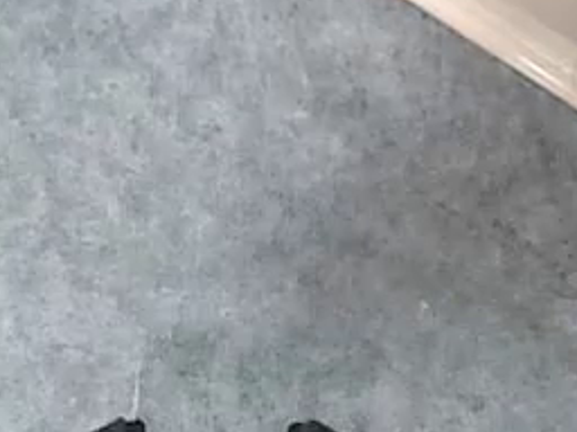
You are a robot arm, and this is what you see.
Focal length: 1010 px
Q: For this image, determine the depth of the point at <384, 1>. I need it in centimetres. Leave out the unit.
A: 16.5
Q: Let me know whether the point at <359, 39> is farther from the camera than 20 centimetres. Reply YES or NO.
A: NO
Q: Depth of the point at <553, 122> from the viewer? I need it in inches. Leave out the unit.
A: 6.5
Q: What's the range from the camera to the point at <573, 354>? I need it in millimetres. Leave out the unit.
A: 167
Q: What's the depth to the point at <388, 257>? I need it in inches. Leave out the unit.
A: 6.5
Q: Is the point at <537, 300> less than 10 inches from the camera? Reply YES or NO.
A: YES
